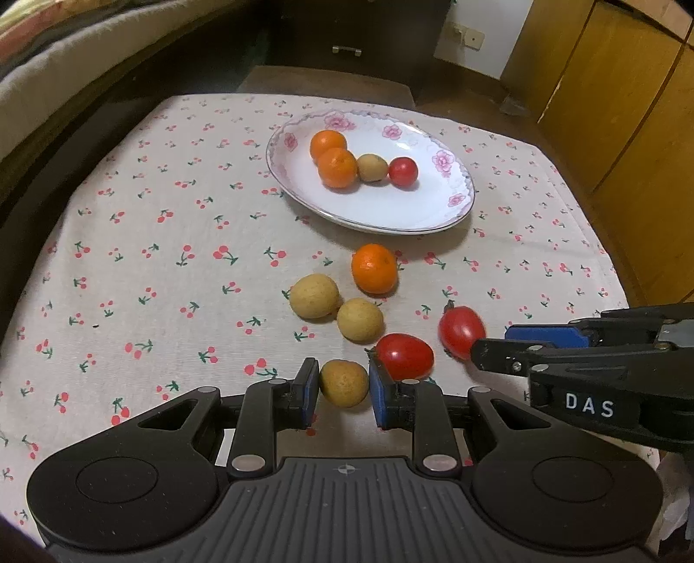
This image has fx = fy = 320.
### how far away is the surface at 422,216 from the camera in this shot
about 27.1 cm

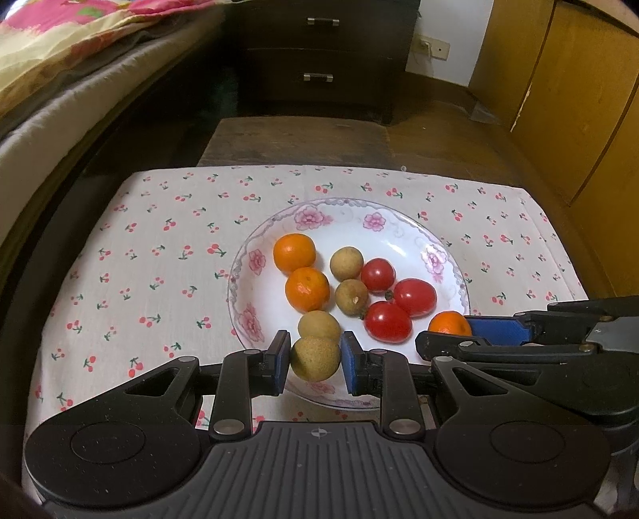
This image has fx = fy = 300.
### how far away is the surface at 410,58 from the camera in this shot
about 103.9 cm

